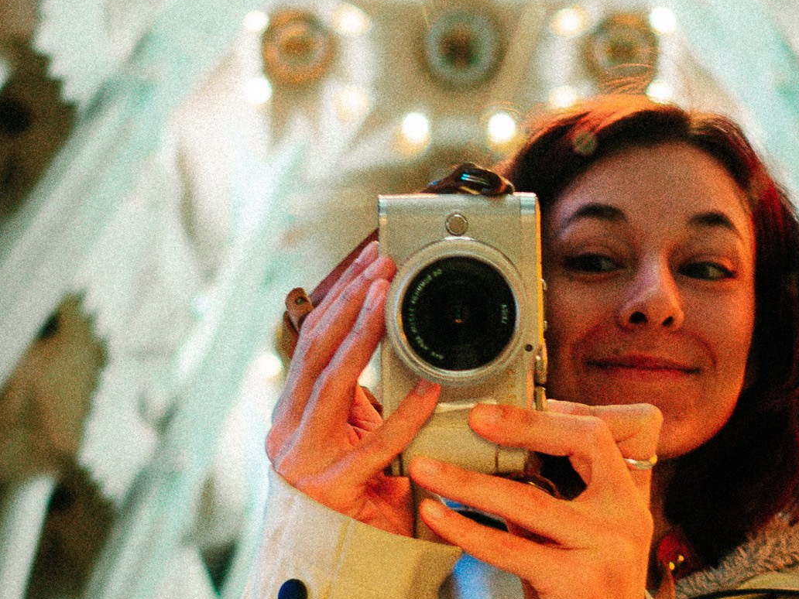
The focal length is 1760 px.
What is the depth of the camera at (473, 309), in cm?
72.8
